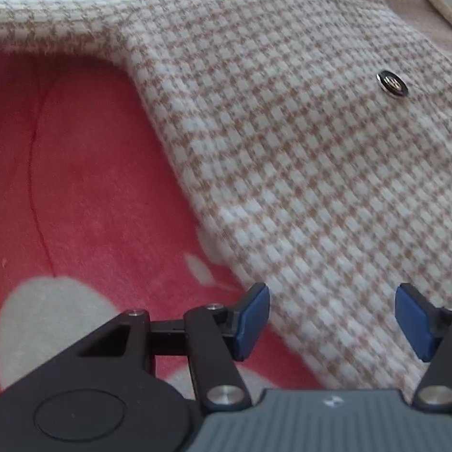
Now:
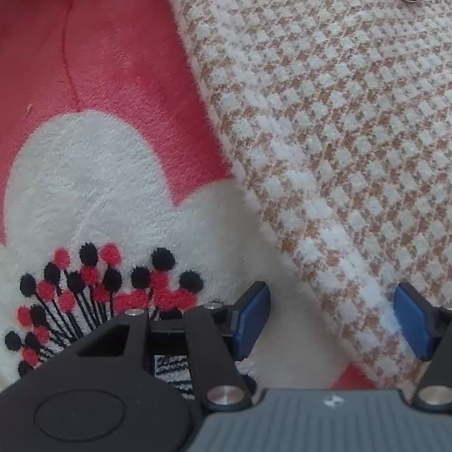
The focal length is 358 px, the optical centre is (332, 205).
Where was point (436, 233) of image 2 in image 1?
hidden
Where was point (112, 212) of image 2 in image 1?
hidden
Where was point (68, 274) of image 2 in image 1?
hidden
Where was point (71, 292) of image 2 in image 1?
hidden
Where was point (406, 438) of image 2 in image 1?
on the gripper
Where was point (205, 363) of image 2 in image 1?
on the gripper
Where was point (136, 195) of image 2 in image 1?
hidden
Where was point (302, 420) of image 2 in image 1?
on the gripper
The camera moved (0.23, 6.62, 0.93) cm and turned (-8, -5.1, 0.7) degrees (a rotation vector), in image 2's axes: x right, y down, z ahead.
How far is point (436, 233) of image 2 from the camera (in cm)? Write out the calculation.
Match in image 1: hidden, so can't triangulate
Depth ≈ 16.1 cm
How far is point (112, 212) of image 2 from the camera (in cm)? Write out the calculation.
Match in image 1: hidden, so can't triangulate
Depth ≈ 14.0 cm
